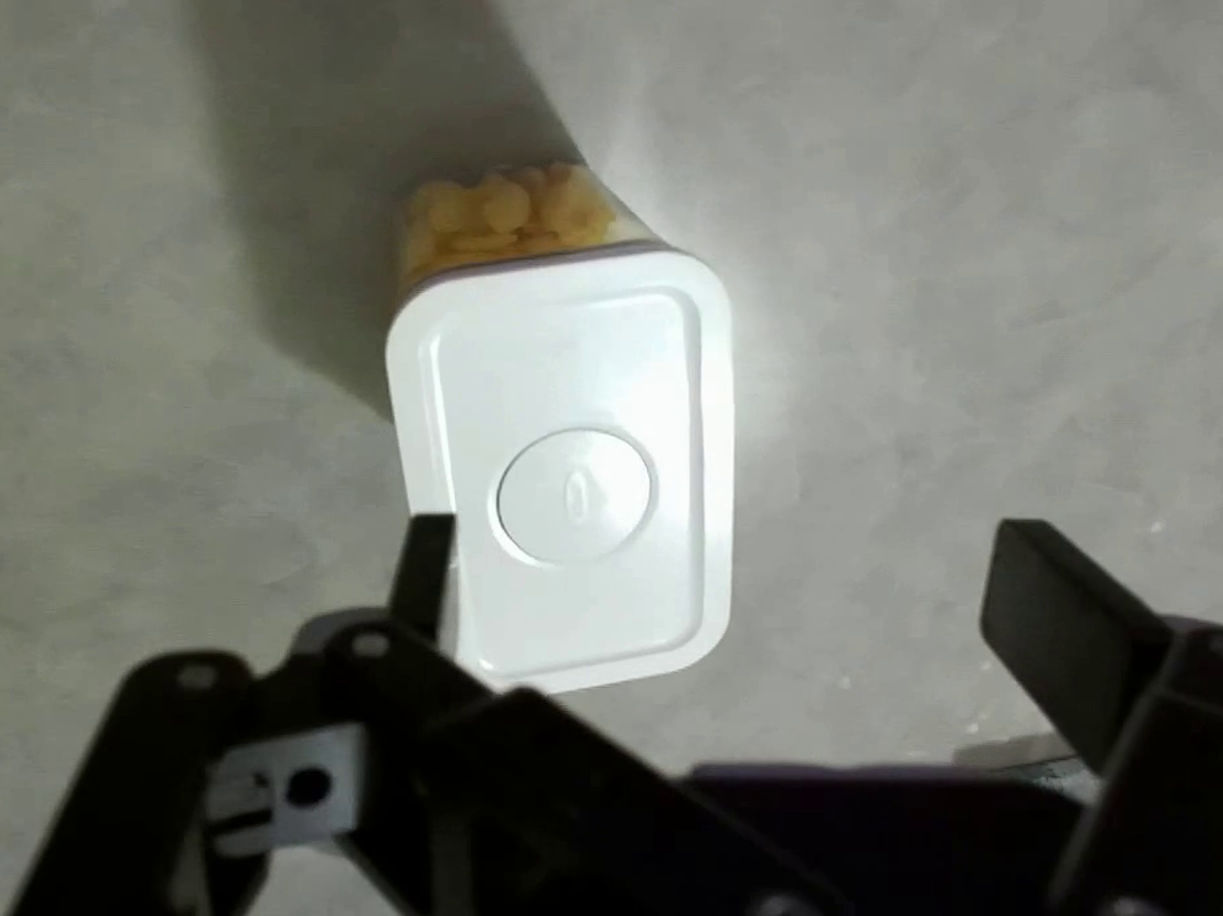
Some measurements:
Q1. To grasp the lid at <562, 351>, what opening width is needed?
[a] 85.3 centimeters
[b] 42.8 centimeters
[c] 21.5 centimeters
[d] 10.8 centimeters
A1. [d]

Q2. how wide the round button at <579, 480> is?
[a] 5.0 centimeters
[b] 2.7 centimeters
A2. [a]

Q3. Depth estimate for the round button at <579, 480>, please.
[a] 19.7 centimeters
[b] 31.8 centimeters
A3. [b]

